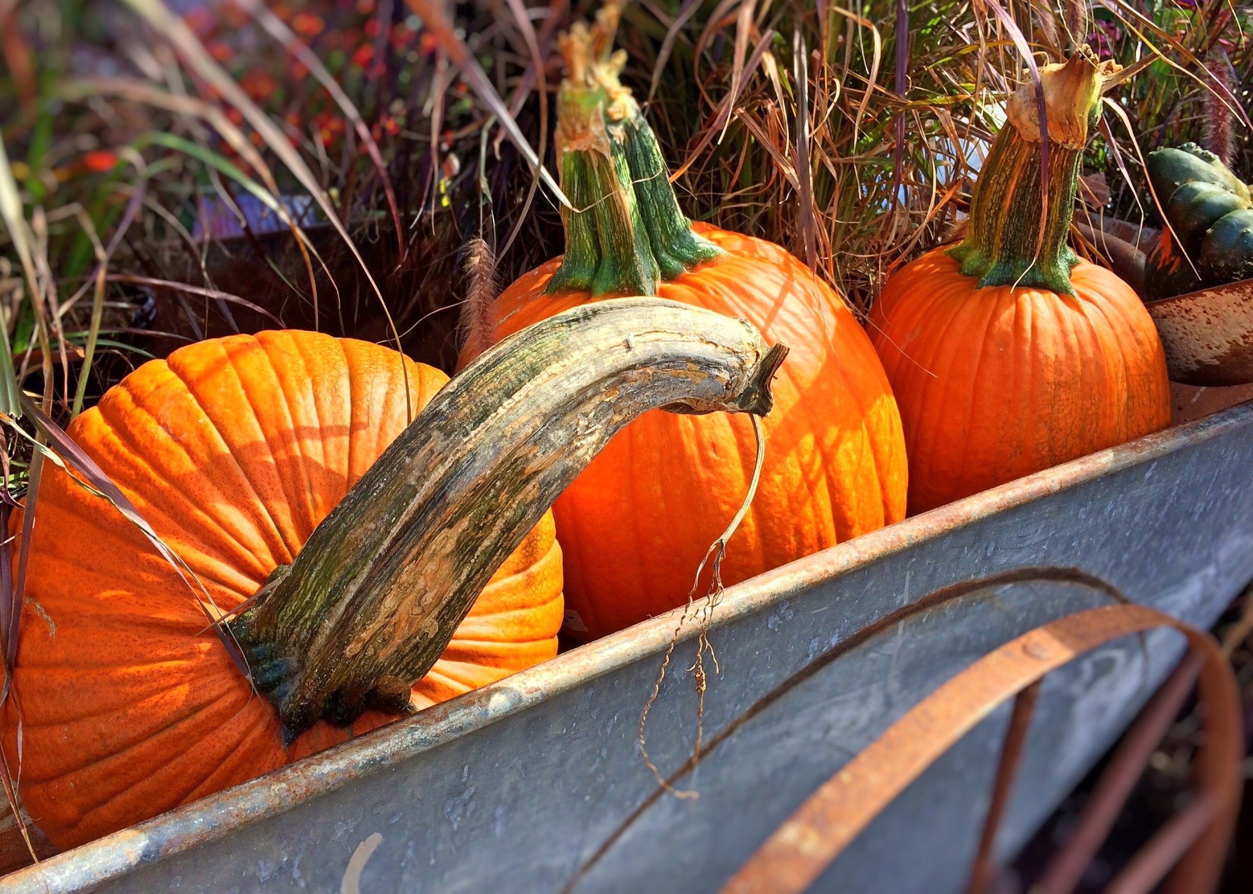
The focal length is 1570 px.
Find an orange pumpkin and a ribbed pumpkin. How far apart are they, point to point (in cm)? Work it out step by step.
Orange pumpkin: at (1020, 320), depth ~ 103.2 cm
Ribbed pumpkin: at (698, 455), depth ~ 91.0 cm
Offset in the image plane ~ 23.4 cm
Depth offset = 103.2 - 91.0 = 12.2 cm
Straight-line distance = sqrt(offset in the image plane**2 + depth offset**2) = sqrt(23.4**2 + 12.2**2) = 26.4 cm
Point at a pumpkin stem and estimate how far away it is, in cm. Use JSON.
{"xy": [476, 494], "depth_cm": 72.0}
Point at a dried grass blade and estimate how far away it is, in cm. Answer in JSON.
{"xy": [125, 509], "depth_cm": 73.4}
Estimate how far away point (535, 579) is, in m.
0.867
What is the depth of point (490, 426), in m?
0.713
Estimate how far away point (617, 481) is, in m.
0.917
